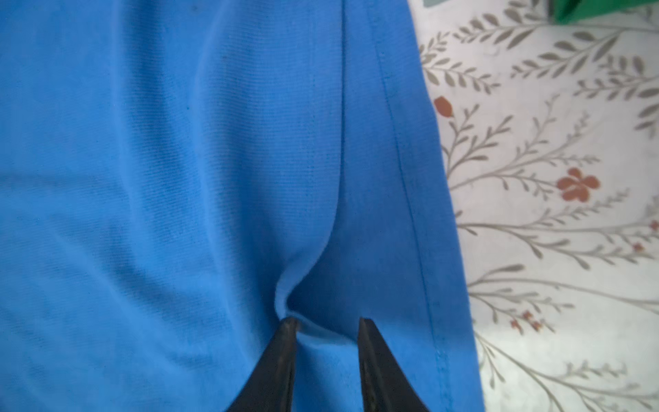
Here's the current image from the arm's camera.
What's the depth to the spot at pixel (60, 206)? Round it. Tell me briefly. It's about 0.12 m away.
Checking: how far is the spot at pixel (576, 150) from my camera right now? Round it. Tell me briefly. About 0.10 m.
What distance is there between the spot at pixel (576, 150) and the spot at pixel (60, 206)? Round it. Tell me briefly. About 0.25 m.
